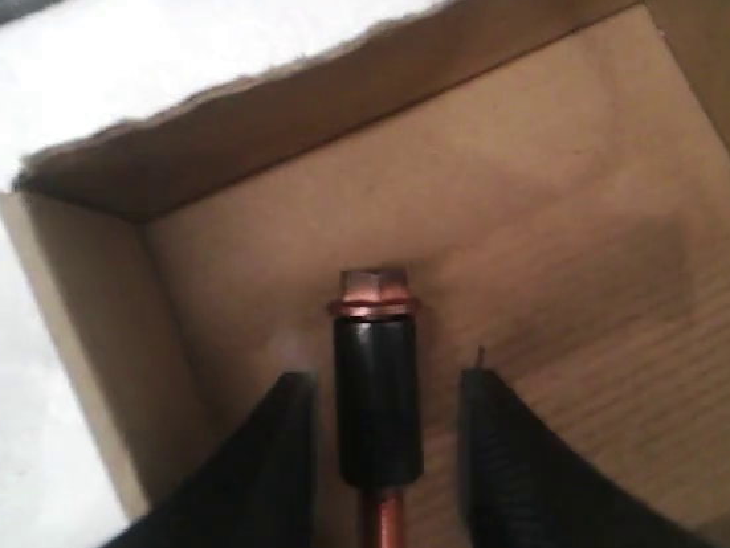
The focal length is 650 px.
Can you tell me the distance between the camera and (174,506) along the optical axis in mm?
78

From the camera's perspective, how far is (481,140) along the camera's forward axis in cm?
15.8

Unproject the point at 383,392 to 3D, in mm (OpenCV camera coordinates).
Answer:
(4, 24, 132)

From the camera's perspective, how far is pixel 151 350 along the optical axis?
0.130 metres

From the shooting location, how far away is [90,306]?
0.109 metres

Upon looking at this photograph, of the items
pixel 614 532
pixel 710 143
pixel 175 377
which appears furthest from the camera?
pixel 710 143

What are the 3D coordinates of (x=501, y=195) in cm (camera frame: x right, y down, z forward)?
(3.3, -1.9, 15.6)

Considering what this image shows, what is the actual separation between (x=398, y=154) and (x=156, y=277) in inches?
2.49

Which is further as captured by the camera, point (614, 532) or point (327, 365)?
point (327, 365)

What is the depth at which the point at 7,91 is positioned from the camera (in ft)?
0.498

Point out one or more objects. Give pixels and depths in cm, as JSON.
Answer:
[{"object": "cardboard box", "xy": [78, 340], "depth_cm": 10.1}]

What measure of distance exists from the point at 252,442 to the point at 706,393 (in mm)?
121

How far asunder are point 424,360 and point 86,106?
0.325ft

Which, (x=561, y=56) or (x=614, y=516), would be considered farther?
(x=561, y=56)

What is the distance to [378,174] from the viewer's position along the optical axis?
157 millimetres

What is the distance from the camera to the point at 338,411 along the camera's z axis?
0.137m

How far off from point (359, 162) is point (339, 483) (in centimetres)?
7.5

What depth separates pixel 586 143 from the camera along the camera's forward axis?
0.158 metres
